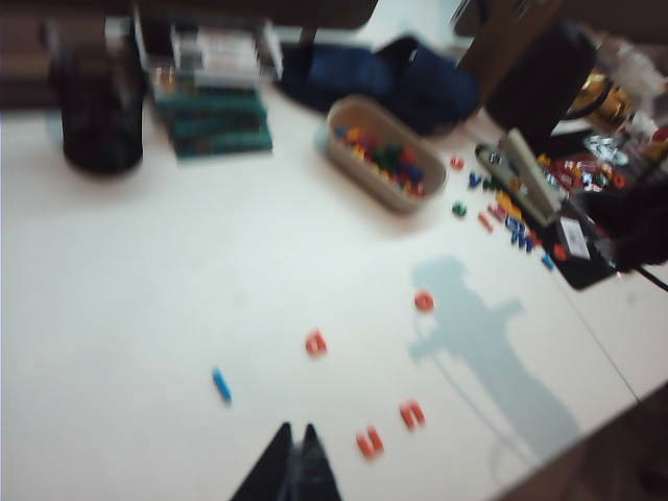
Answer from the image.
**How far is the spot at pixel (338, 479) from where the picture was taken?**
Approx. 17.9 inches

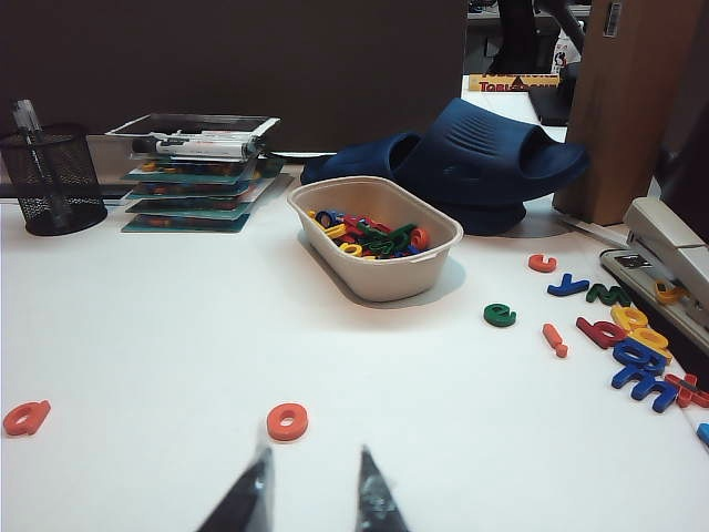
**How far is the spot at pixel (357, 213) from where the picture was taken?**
Approx. 21.4 inches

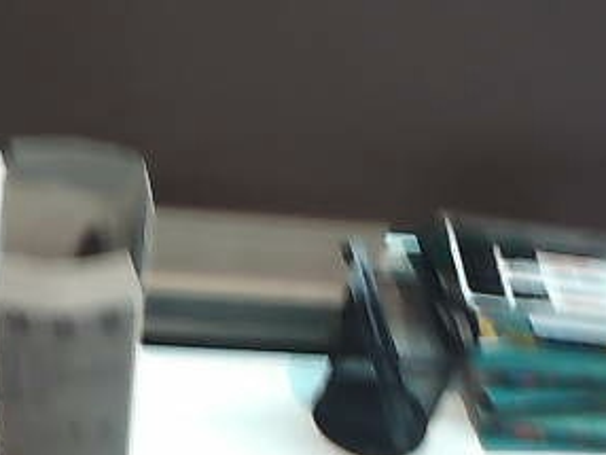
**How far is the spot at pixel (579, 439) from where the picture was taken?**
Approx. 27.5 inches

